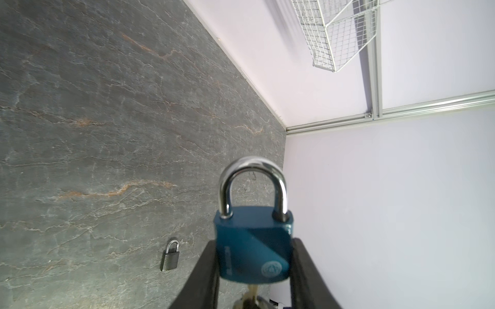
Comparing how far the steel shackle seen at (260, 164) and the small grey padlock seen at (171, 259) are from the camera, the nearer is the steel shackle.
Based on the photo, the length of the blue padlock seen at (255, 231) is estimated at 0.060 m.
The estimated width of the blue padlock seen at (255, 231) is 0.037 m.
